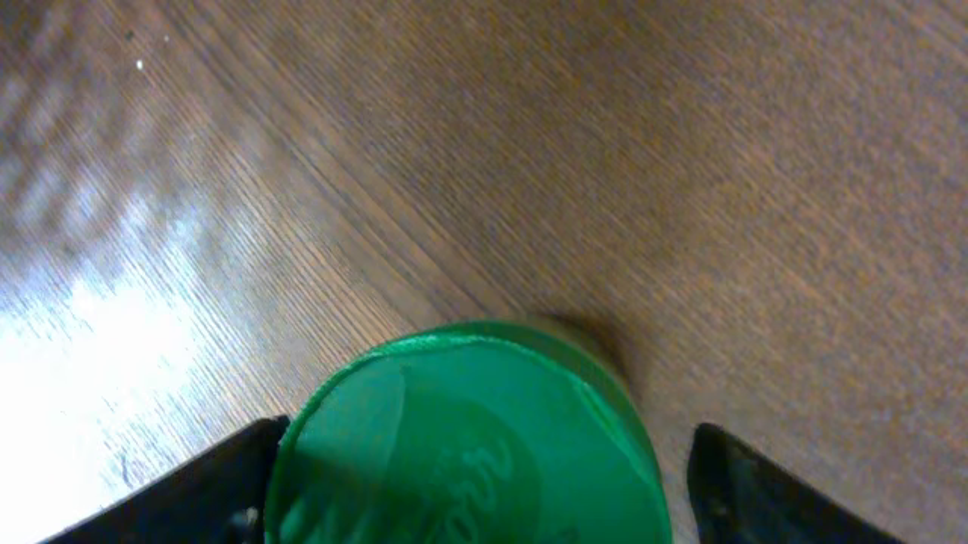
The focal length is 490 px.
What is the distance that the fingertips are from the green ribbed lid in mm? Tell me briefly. Looks like 21 mm.
